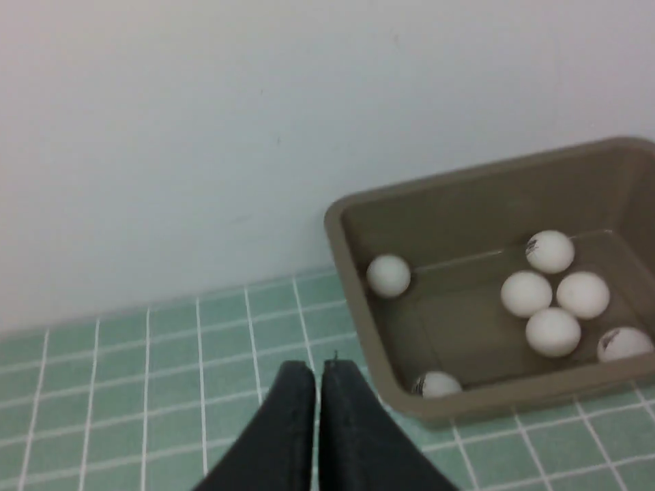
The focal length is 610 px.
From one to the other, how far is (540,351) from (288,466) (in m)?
0.440

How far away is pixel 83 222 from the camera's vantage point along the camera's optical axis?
0.474m

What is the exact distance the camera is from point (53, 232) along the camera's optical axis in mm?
476

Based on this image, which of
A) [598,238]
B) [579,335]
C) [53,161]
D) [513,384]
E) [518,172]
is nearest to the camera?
[513,384]

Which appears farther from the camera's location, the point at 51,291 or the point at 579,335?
the point at 51,291

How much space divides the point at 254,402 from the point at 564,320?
0.248 m

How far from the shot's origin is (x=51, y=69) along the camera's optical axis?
383 mm

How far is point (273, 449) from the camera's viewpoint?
0.082 meters

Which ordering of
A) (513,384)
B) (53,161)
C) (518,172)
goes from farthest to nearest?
(518,172), (53,161), (513,384)

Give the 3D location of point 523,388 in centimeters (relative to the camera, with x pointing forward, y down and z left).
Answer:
(39.1, 9.0, -12.3)

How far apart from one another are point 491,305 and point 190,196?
0.267 m

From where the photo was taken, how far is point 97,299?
0.540 meters

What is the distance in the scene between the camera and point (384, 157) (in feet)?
1.603

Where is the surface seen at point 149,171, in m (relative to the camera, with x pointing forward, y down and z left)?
(0.452, -0.055, 0.131)

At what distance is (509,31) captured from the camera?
1.427ft

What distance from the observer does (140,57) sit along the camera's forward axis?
38.8cm

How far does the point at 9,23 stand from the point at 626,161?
460 mm

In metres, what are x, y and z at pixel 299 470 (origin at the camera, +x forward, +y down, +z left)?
(0.078, 0.028, 0.003)

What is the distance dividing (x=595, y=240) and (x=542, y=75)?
7.01 inches

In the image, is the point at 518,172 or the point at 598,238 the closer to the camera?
the point at 518,172

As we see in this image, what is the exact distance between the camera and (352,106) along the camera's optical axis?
0.447 m

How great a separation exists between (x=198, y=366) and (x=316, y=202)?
175 millimetres

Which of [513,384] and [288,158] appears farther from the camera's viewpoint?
[288,158]
